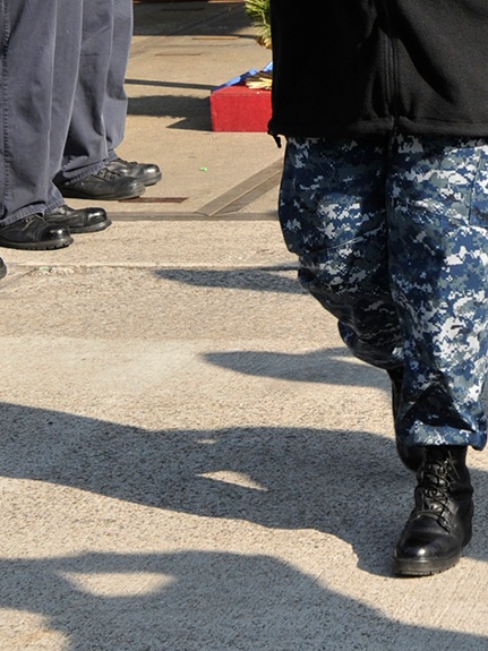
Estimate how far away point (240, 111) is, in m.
8.258
